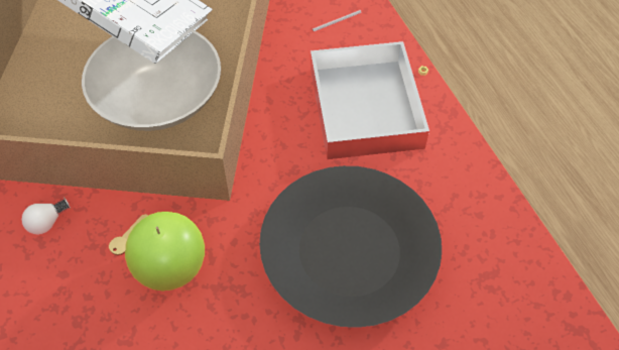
* **true distance the tray at [367, 101] to the surface at [266, 286]:** 250 mm
* **closer to camera (the tray at [367, 101] vs the surface at [587, 165]):** the tray at [367, 101]
* **camera-to-surface at [230, 4] distance:** 889 mm
* **depth to the bowl at [149, 84]:** 810 mm
